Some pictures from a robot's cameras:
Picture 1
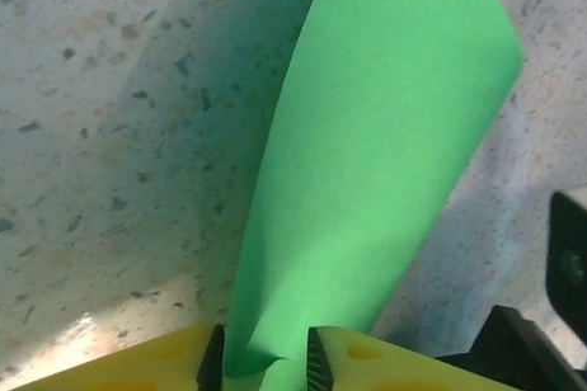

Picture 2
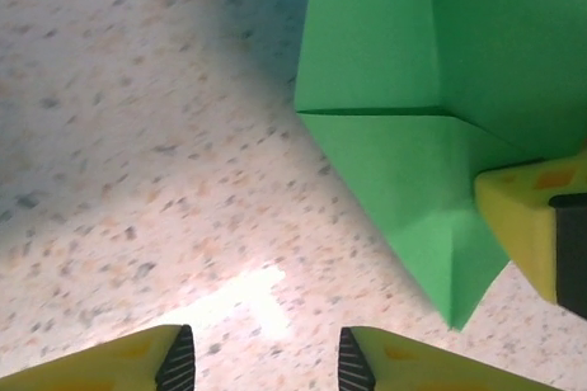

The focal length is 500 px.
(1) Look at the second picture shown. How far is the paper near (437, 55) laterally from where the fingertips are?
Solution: 5.0 cm right or so.
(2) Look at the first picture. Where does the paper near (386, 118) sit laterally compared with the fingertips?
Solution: 2.9 cm right, more or less.
